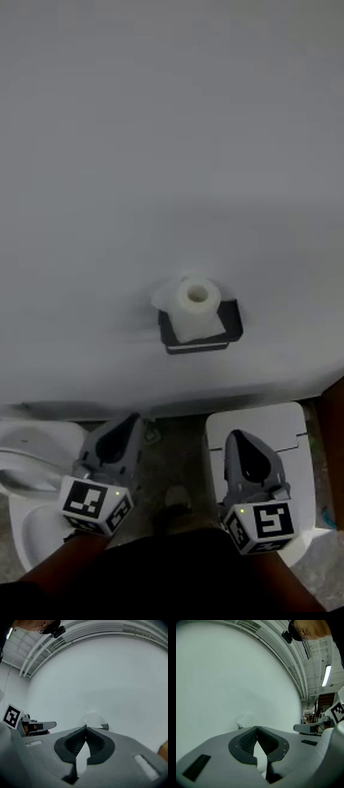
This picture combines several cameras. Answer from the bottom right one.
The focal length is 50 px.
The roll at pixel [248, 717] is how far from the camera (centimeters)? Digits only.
35.8
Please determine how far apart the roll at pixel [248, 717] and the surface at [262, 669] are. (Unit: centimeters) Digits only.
55.1
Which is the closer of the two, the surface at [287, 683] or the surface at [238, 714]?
surface at [238, 714]
